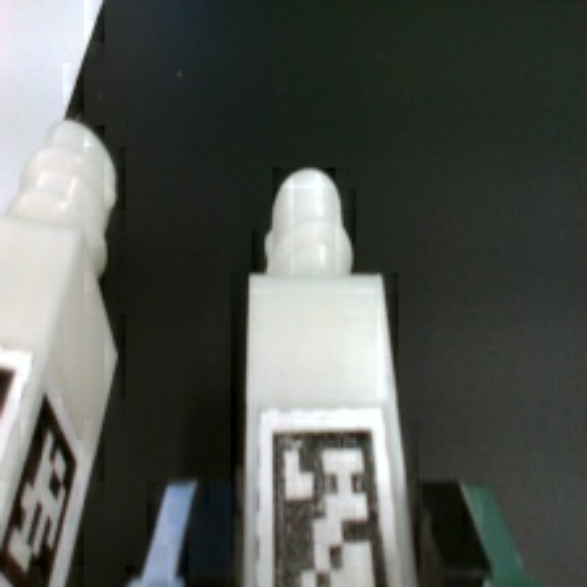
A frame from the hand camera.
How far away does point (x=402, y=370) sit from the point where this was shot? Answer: Around 4.8 in.
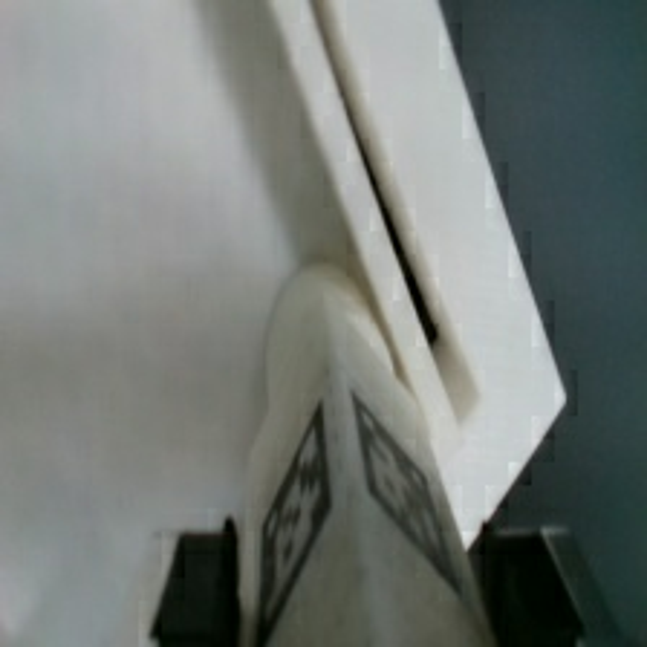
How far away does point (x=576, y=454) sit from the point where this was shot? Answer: Around 6.6 in.
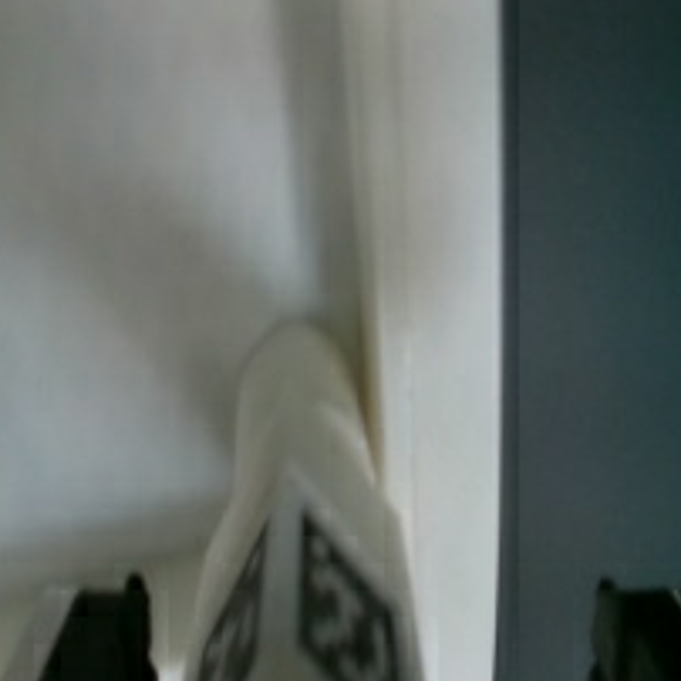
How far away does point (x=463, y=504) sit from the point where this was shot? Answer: Around 5.1 in.
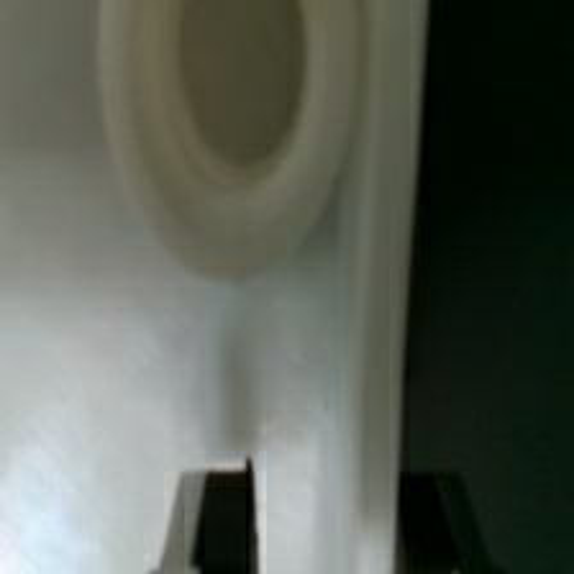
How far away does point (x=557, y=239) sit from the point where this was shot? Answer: Around 4.1 in.
